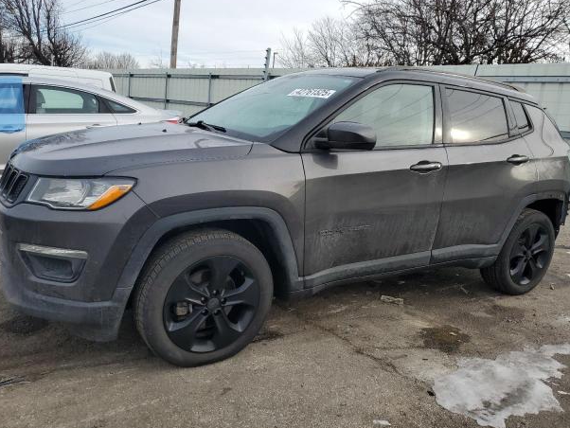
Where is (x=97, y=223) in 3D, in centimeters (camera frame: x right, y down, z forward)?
(-87, 5, 229)

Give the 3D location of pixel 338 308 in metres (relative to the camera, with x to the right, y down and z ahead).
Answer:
(0.40, 0.70, 3.69)

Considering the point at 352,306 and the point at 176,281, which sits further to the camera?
the point at 352,306

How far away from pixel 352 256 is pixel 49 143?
188 cm

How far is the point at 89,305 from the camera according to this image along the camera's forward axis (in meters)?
2.36

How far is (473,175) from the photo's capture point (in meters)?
3.52

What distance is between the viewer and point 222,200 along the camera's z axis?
2.54 metres

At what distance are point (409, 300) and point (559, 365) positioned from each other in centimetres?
117

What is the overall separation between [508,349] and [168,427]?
220 cm

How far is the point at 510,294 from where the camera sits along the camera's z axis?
4201 mm

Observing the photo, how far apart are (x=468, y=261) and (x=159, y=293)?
7.79 ft

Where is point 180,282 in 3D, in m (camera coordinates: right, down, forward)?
(-0.53, 0.35, 2.52)

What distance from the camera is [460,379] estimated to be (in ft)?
9.10

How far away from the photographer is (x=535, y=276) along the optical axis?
4.28 meters

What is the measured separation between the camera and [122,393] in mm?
2439

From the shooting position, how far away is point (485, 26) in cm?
1947

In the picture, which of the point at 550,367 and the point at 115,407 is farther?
the point at 550,367

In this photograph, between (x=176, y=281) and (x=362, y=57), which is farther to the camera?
(x=362, y=57)

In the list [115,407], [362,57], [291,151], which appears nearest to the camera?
[115,407]

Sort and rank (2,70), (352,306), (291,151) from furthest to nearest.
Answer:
(2,70) → (352,306) → (291,151)

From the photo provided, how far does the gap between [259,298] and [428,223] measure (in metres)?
1.32

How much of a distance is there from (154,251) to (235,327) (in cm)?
63

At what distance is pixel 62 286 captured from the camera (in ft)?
7.71
